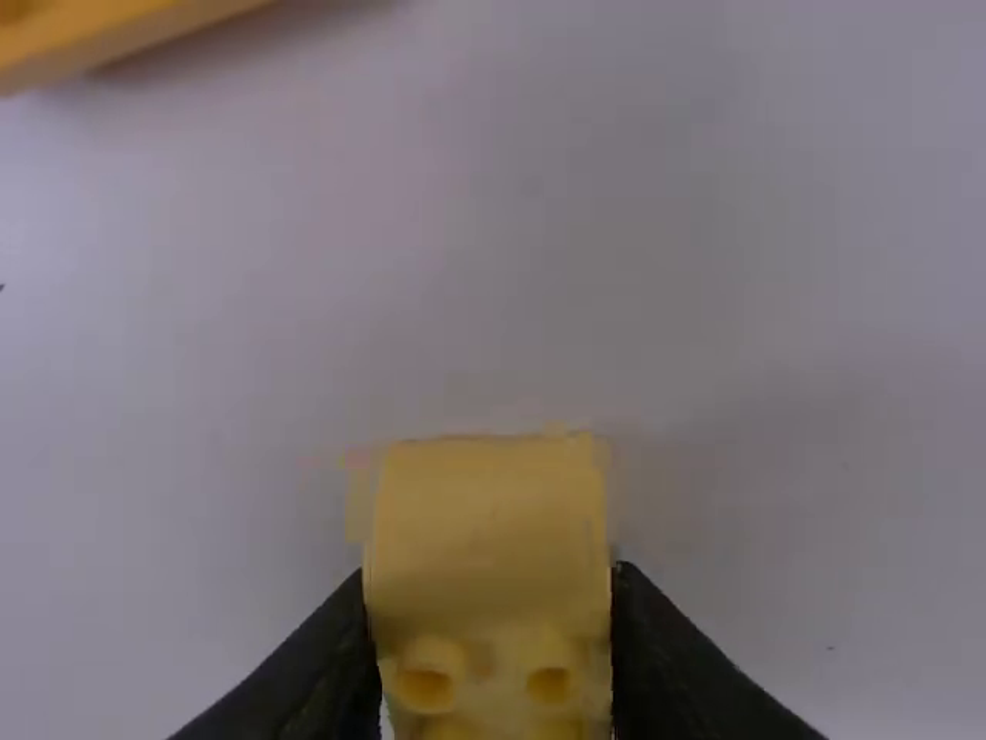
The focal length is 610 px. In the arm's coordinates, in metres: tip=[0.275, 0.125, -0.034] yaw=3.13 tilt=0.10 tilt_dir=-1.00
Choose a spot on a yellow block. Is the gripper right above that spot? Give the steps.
Yellow block: pixel (490, 532)
Spot straight below the gripper: (499, 598)
Gap right in the image ≈ 0.000 m
Gap up in the image ≈ 0.022 m
Image right, in the arm's axes = (cos(yaw), sin(yaw)) = (cos(3.13), sin(3.13)) = (-1.000, 0.012)
Image up, in the arm's axes = (-sin(yaw), cos(yaw)) = (-0.012, -1.000)
Move = gap right × image right + gap up × image up = 0.000 × (-1.000, 0.012) + 0.022 × (-0.012, -1.000) = (0.000, -0.022) m
New position = tip + move = (0.275, 0.125) + (0.000, -0.022) = (0.275, 0.103) m
Distance to move = √(0.000² + (-0.022)²) = 0.022 m
Lined up (within 0.02 m)? 0.022 ≥ 0.02, so no
